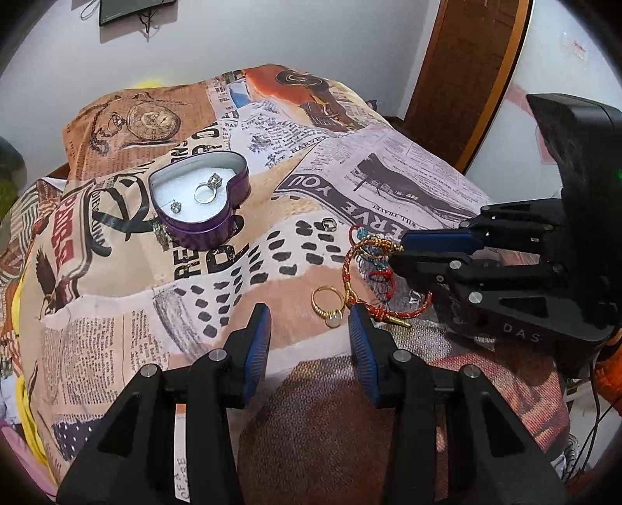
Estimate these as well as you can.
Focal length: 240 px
(1) How far does the camera sit from the surface at (354, 113)? Reply in plain English.
Solution: In this image, the depth of the surface at (354, 113) is roughly 48.9 cm.
(2) Find which of the surface at (285, 178) and the surface at (460, 142) lies farther from the camera. Reply in plain English.
Solution: Checking the surface at (285, 178) against the surface at (460, 142), the farther from the camera turns out to be the surface at (460, 142).
(3) Compute the norm of the vector from the surface at (285, 178) to the surface at (372, 88). Reply in plain English.
Solution: distance from the surface at (285, 178) to the surface at (372, 88) is roughly 191.8 cm
(4) which of the surface at (372, 88) and the surface at (210, 89) does the camera see from farther away
Reply in plain English.
Solution: Comparing how far the surface at (372, 88) and the surface at (210, 89) are from the camera, the farther is the surface at (372, 88).
